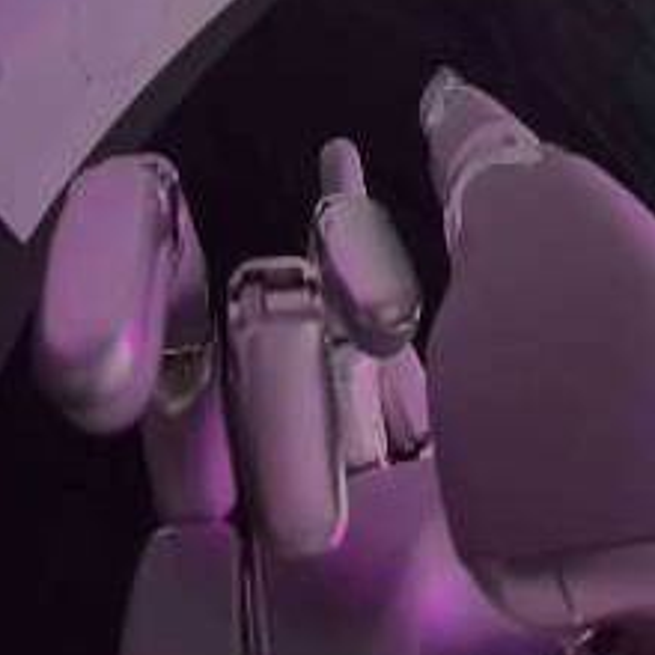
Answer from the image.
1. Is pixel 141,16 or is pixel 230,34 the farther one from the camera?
pixel 230,34
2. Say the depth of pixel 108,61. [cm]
about 17.2 cm
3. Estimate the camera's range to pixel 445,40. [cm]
about 70.7 cm
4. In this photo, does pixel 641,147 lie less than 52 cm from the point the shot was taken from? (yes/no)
no
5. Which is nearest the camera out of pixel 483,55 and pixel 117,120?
pixel 117,120
